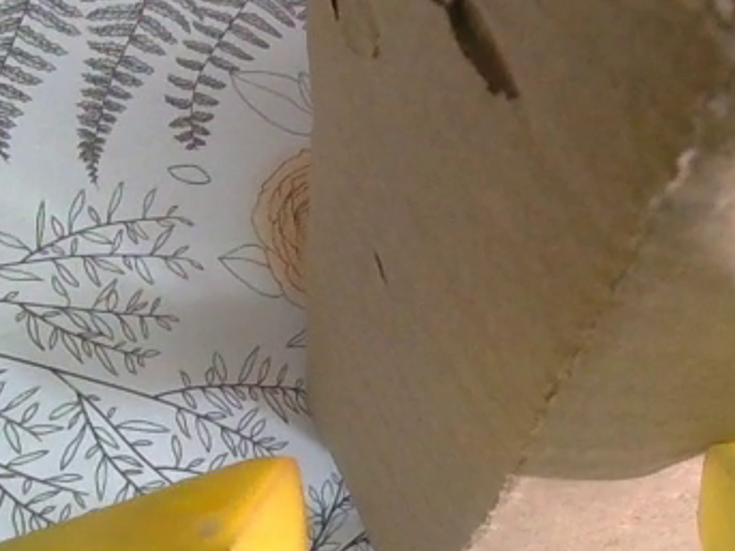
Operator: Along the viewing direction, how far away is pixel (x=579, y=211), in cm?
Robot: 6.0 cm
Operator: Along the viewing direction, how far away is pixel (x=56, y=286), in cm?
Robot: 18.4 cm
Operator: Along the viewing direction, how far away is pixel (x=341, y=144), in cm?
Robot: 10.9 cm
